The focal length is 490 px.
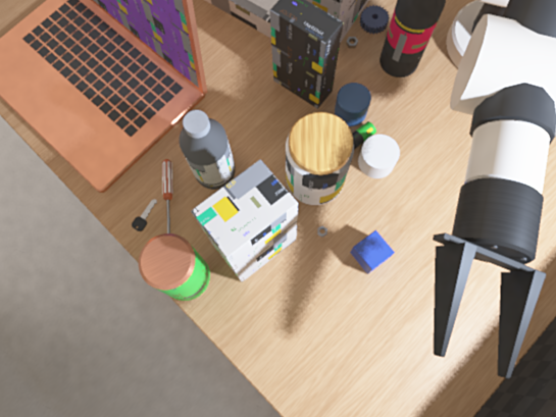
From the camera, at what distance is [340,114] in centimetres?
71.4

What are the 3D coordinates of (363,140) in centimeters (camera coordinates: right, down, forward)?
(12.4, -9.9, 71.0)

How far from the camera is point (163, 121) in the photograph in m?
0.729

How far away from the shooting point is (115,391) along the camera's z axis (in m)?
1.274

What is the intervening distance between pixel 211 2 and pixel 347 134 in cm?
37.9

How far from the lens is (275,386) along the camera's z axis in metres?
0.630

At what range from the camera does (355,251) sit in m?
0.648

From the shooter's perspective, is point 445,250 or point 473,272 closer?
point 445,250

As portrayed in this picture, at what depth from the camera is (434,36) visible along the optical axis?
77.6 cm

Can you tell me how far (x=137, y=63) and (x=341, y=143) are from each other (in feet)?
1.232

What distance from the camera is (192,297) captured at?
64.2 centimetres

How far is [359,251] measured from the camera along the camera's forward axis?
640 millimetres

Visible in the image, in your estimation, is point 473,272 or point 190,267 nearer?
point 190,267

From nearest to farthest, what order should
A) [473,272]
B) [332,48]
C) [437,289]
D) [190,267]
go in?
[437,289] → [190,267] → [332,48] → [473,272]

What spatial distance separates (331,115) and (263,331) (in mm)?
294

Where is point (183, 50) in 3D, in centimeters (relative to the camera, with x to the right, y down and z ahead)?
(-13.2, -22.0, 67.4)

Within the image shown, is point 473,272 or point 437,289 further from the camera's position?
point 473,272

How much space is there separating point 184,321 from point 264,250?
2.631 feet

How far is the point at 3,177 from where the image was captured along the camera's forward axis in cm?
145.5

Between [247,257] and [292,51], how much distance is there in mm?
284

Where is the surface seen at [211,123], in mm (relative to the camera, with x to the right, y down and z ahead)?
(-81, -103, 594)

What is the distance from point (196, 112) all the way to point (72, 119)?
270mm

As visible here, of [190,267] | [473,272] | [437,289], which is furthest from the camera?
[473,272]
